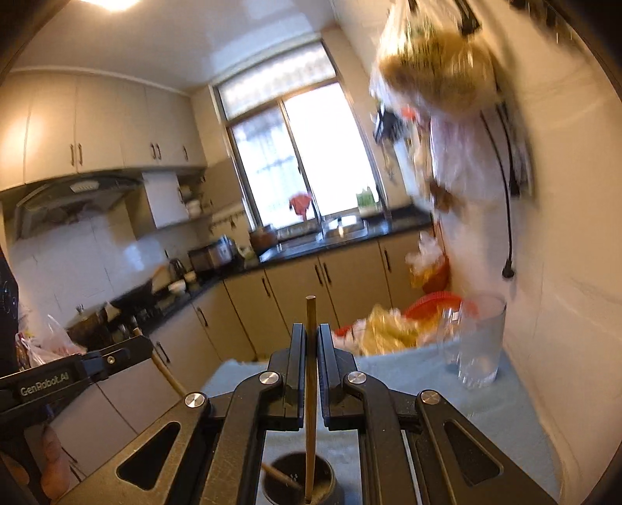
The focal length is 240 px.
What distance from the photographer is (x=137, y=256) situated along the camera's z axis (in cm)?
145.8

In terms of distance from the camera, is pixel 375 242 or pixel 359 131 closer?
pixel 375 242

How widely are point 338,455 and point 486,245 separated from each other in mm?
658

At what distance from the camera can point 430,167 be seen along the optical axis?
66.6 cm

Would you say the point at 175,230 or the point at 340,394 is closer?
the point at 340,394

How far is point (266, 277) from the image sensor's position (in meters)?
1.515

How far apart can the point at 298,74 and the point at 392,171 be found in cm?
125.0

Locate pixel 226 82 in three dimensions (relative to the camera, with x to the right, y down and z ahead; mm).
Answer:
(-792, -1833, 1734)

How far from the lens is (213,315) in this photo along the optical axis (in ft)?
4.735

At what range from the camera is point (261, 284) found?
154.1cm

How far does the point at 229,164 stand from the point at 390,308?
5.616 feet

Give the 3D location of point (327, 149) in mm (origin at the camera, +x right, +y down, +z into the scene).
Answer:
(165, -959, 1755)

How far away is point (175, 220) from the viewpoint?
5.149 feet

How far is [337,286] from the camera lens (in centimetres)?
142.6

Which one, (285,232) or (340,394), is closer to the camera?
(340,394)

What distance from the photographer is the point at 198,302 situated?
134.5 cm

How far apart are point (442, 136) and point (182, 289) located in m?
1.581
